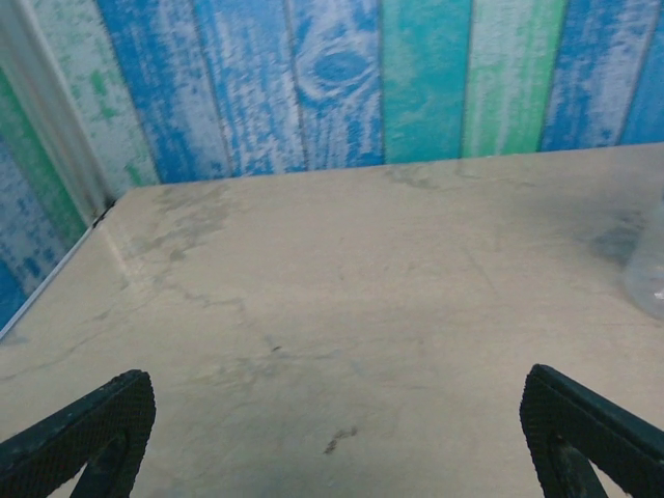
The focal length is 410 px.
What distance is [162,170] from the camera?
50.9cm

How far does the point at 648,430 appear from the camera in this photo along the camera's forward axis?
65mm

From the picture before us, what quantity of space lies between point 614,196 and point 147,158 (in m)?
0.518

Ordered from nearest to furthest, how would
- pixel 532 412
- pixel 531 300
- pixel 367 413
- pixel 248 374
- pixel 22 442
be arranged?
pixel 22 442, pixel 532 412, pixel 367 413, pixel 248 374, pixel 531 300

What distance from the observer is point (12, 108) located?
41.4 cm

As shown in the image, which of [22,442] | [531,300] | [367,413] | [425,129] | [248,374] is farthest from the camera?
[425,129]

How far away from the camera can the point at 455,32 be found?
42.3 cm

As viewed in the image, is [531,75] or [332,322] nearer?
[332,322]

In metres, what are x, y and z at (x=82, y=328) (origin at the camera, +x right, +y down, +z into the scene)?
(-0.193, 0.061, 0.309)

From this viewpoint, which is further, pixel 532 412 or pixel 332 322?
pixel 332 322

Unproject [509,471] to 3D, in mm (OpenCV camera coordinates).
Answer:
(88, 111, 200)

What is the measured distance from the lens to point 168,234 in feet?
1.331

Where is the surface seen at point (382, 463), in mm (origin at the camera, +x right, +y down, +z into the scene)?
(25, 111, 209)

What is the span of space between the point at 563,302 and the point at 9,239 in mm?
500

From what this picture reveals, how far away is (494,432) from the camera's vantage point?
0.710ft

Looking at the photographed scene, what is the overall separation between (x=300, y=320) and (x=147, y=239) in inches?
7.99

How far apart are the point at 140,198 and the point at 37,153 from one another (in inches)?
4.52

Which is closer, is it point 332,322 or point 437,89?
point 332,322

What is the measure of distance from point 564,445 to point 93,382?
0.282 metres

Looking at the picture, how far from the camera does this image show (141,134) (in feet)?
1.582

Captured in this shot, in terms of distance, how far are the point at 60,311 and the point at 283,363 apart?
200mm

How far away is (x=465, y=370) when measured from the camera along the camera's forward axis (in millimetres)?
248

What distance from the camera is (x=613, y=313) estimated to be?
0.273 m
